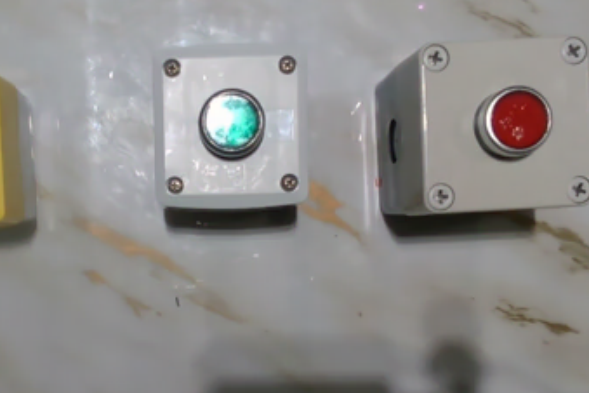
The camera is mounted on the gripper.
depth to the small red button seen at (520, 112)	13.0 in.
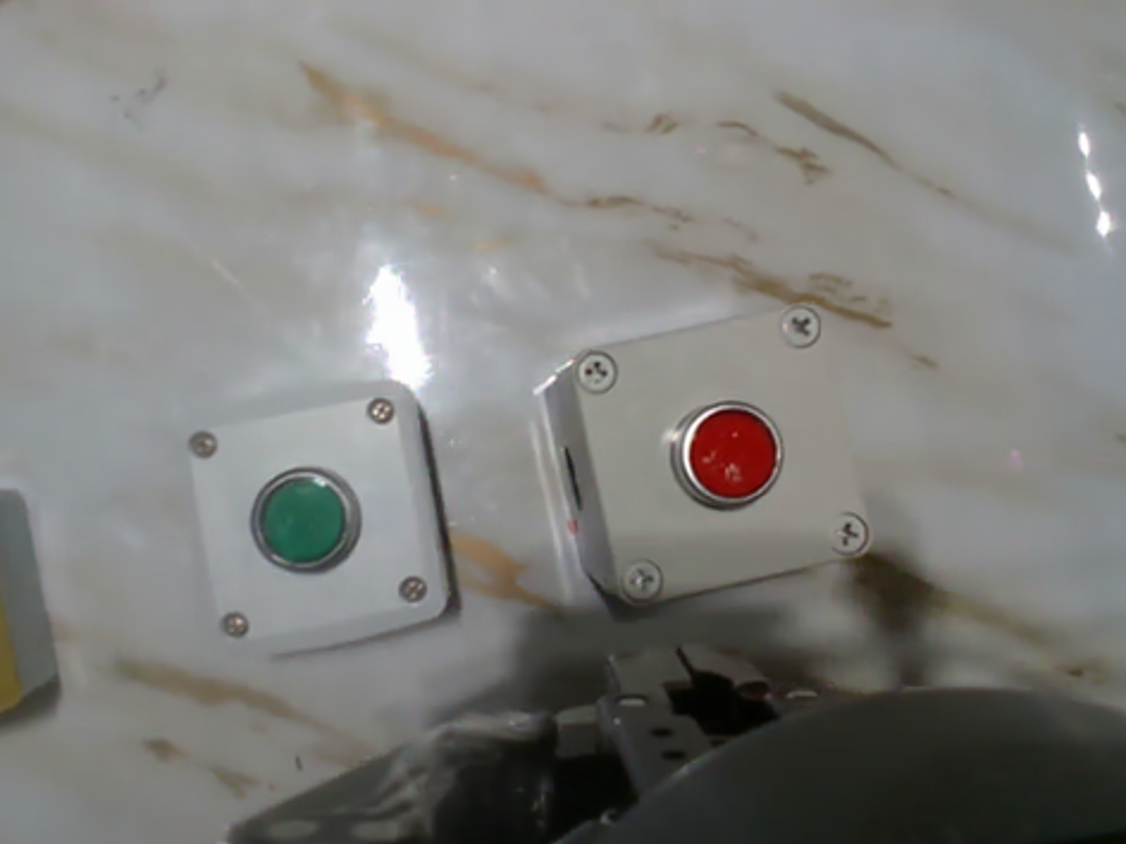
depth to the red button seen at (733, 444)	11.6 in.
